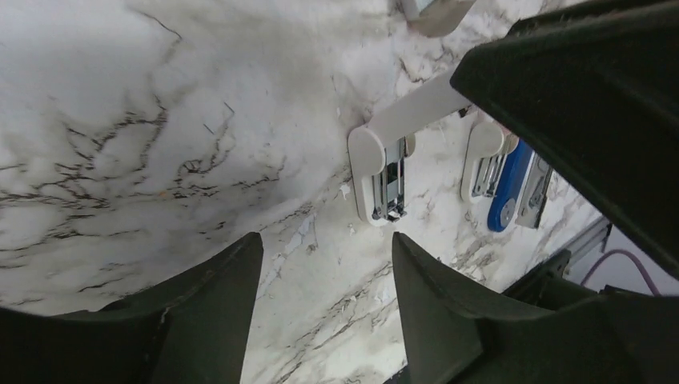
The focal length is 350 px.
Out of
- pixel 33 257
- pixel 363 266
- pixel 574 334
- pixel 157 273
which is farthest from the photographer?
pixel 363 266

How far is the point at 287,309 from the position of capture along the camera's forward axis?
19.1 centimetres

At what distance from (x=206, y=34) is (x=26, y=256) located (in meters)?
0.096

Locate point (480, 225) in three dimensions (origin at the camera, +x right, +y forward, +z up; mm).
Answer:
(127, 317, -27)

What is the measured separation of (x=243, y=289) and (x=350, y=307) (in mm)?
125

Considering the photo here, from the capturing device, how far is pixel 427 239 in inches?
10.45

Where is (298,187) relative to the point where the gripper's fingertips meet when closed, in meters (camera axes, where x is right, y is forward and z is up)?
(-0.015, 0.025, 0.023)

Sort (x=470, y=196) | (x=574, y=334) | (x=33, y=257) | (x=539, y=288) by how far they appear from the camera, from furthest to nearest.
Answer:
1. (x=539, y=288)
2. (x=470, y=196)
3. (x=33, y=257)
4. (x=574, y=334)

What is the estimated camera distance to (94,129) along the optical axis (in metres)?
0.113

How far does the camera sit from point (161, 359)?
64 millimetres

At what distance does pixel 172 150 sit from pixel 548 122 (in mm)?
126

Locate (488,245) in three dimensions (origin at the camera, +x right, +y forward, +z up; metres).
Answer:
(0.144, 0.342, -0.048)

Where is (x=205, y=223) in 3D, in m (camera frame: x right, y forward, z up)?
(-0.058, 0.147, -0.012)

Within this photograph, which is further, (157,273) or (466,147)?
(466,147)

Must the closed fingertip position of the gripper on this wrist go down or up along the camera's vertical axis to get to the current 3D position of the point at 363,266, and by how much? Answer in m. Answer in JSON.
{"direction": "down", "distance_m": 0.026}

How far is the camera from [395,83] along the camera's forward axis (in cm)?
19.8

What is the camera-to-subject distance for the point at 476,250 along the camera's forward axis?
32.5 cm

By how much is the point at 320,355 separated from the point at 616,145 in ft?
0.642

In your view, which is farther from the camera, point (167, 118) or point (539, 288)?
point (539, 288)

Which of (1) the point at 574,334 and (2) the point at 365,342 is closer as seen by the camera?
(1) the point at 574,334

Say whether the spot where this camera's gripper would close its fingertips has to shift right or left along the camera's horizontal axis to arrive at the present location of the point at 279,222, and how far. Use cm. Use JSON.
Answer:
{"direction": "left", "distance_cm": 2.4}

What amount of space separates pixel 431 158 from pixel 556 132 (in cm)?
14.6

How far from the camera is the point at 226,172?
14.7 cm

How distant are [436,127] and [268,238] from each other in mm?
136

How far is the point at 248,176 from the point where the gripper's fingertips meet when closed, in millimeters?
45

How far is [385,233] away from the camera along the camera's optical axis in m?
0.229

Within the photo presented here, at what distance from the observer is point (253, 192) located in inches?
6.21
